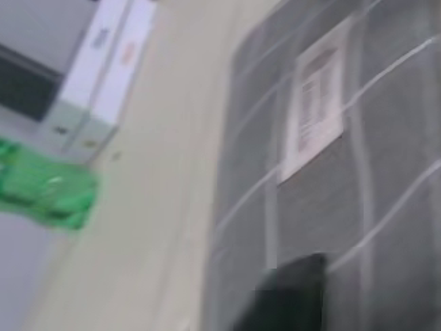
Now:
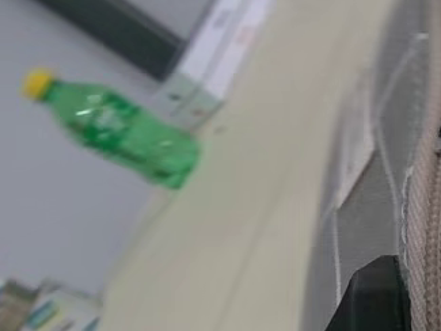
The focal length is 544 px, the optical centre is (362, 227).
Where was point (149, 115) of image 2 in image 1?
[32, 153]
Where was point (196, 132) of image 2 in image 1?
[91, 164]
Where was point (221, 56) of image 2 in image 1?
[106, 78]
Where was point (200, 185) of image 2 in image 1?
[102, 219]
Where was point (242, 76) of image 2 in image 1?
[132, 97]
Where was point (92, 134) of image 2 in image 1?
out of view
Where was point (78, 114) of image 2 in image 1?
out of view
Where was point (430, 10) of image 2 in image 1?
moved
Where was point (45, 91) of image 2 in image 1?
out of view
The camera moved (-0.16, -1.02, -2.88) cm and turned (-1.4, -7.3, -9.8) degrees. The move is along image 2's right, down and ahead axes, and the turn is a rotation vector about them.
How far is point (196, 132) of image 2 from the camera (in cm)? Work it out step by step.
Same point in image 1: (91, 164)
Lens distortion: small
Without the rotation = (91, 164) rotated by (1.4, 7.3, 9.8) degrees = (186, 117)
Shift in y = 117 - 132 = -15 px
Pixels from centre = 117 - 227 = -110 px
Depth = (focal length × move down - pixels from centre × move ahead) / shift = (544 × (-1.02) - (-110) × (-2.88)) / (-15) = (-554.88 - 316.8) / (-15) = -871.68 / (-15) = 58.1 cm
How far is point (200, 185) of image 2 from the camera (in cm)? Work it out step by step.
Same point in image 1: (102, 219)
Lens distortion: small
Without the rotation = (102, 219) rotated by (1.4, 7.3, 9.8) degrees = (188, 170)
Shift in y = 170 - 185 = -15 px
Pixels from centre = 170 - 227 = -57 px
Depth = (focal length × move down - pixels from centre × move ahead) / shift = (544 × (-1.02) - (-57) × (-2.88)) / (-15) = (-554.88 - 164.16) / (-15) = -719.04 / (-15) = 47.9 cm
